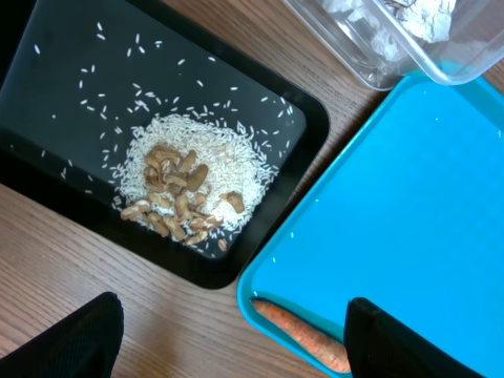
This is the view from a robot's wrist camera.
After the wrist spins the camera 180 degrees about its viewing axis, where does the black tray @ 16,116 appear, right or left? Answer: Right
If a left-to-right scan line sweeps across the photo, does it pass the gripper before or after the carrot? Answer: Before
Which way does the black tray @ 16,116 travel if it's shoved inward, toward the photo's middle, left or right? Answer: Right
